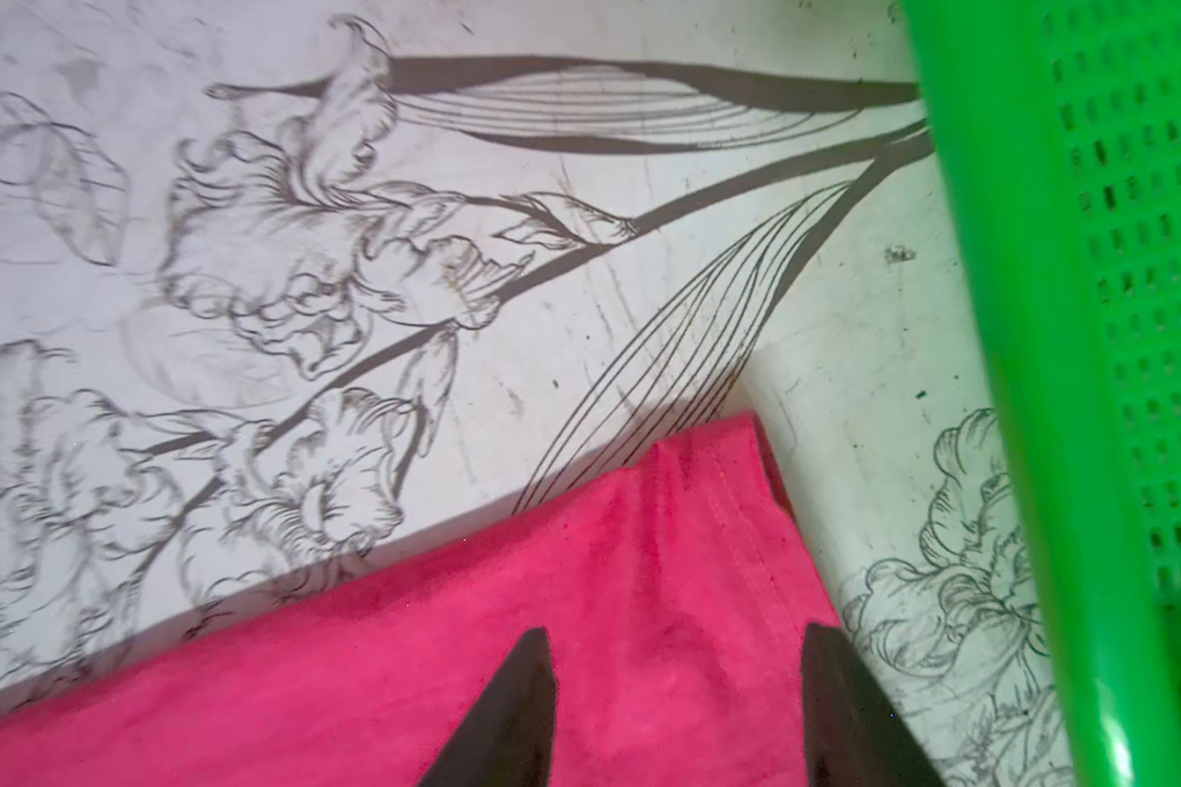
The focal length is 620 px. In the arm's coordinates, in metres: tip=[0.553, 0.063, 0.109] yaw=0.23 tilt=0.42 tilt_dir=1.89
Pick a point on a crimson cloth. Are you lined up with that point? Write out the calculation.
Crimson cloth: pixel (247, 754)
Going straight down, the gripper lands at: (700, 483)
Offset right in the picture ≈ -0.147 m
Offset up in the picture ≈ -0.088 m
Picture right, in the arm's axes = (cos(yaw), sin(yaw)) = (cos(0.23), sin(0.23)) = (0.974, 0.228)
Picture up, in the arm's axes = (-sin(yaw), cos(yaw)) = (-0.228, 0.974)
Move = offset right * picture right + offset up * picture up = -0.147 * (0.974, 0.228) + (-0.088) * (-0.228, 0.974) = (-0.123, -0.119) m
Goal = tip + move = (0.553, 0.063) + (-0.123, -0.119) = (0.430, -0.056) m
Length of the move = sqrt((-0.123)^2 + (-0.119)^2) = 0.171 m
Lined up (within 0.02 m)? 0.171 >= 0.02, so no
